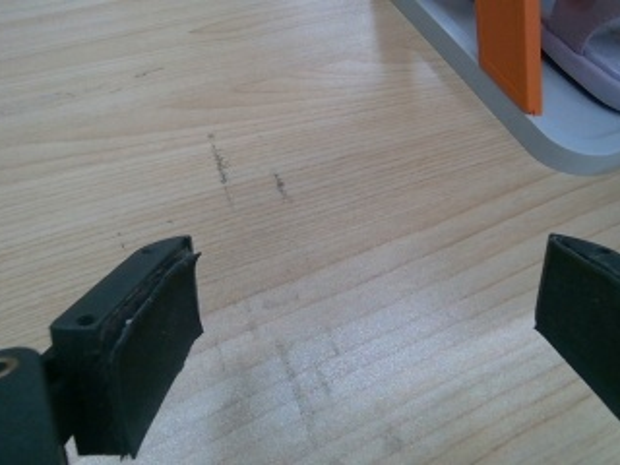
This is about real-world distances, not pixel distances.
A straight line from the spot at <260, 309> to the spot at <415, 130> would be 106 mm long.
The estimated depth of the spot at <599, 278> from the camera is 77 mm.
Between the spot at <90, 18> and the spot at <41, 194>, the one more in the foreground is the spot at <41, 194>.
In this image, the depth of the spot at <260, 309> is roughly 144 mm.
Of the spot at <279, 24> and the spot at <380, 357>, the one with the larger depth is the spot at <279, 24>.
